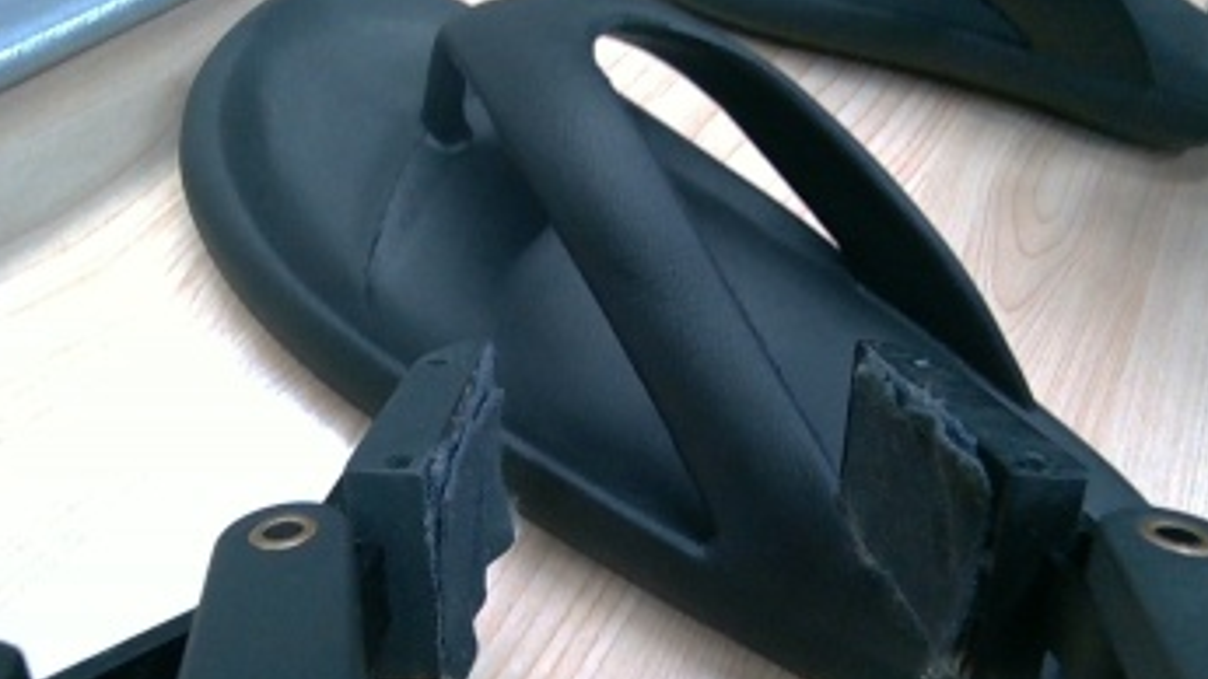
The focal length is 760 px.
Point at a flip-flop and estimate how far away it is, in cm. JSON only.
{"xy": [442, 197], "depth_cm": 18.6}
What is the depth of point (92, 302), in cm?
16.8
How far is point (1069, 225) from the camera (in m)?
0.277
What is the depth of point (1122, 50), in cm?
28.9
